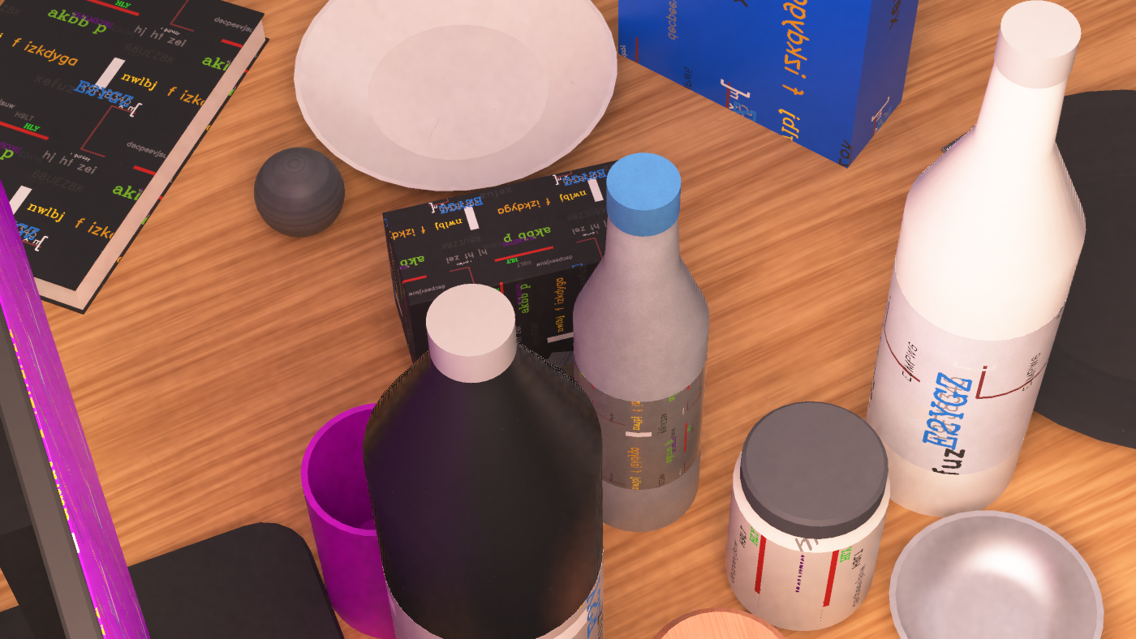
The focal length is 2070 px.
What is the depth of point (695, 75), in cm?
115.4
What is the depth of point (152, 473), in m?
1.025
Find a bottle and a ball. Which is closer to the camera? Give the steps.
Bottle: at (981, 280), depth ≈ 85.1 cm
Ball: at (299, 192), depth ≈ 107.4 cm
Compare the depths: 85.1 < 107.4
Closer to the camera: bottle
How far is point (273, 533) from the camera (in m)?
0.993
